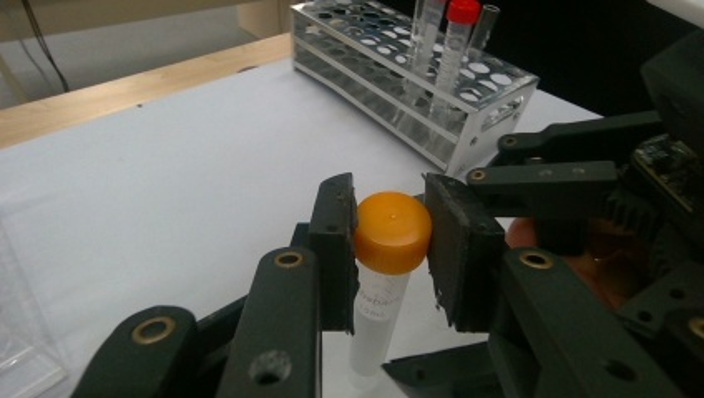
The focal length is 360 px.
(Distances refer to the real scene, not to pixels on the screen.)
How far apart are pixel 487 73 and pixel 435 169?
0.094 meters

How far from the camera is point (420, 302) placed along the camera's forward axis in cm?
23.5

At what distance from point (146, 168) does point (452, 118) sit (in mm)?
256

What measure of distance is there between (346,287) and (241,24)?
2.437m

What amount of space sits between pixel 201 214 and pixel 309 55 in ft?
0.769

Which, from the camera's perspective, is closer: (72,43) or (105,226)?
(105,226)

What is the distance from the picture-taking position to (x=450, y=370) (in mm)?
108

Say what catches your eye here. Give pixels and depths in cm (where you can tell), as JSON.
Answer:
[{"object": "orange screw cap", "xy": [392, 231], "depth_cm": 9.3}, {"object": "clear plastic tube", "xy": [374, 319]}]

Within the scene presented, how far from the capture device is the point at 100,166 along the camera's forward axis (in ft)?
0.951

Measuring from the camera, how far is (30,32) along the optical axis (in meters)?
1.101

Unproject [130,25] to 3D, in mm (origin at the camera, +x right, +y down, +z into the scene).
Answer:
(-1250, -982, 2019)

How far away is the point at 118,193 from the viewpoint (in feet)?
0.895

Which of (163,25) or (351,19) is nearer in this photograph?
(351,19)

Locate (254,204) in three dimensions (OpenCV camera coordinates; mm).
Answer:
(-75, 4, 280)

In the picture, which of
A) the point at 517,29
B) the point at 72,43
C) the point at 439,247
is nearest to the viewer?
the point at 439,247

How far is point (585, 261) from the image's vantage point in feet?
0.466

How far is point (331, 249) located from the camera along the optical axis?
0.256ft

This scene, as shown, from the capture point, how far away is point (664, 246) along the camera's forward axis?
11.2cm
